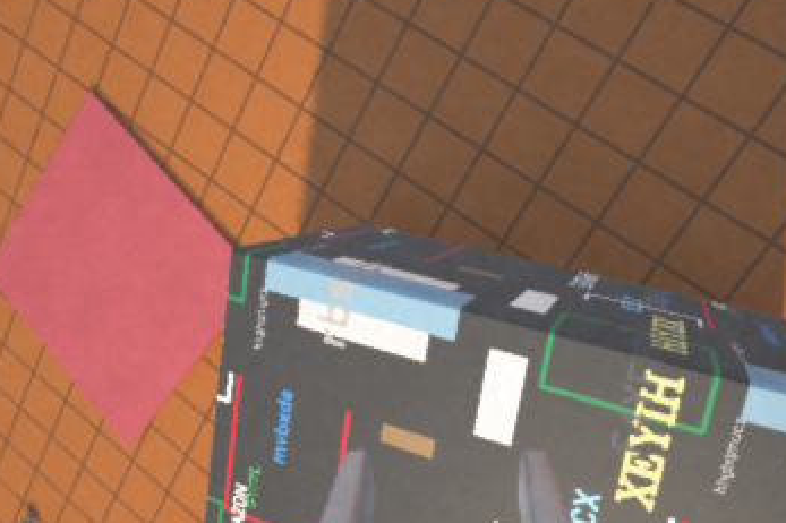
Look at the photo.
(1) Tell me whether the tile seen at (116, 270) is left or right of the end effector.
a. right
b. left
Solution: b.
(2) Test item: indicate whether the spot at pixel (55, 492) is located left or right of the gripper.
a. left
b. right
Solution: a.
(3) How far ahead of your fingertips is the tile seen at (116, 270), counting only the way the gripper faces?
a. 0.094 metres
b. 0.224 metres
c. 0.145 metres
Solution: c.
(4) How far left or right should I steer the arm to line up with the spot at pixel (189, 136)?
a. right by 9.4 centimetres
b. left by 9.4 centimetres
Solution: b.
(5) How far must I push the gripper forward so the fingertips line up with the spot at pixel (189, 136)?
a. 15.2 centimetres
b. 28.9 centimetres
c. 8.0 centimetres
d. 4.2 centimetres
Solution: a.
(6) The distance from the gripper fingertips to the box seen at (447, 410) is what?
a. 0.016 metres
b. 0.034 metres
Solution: b.
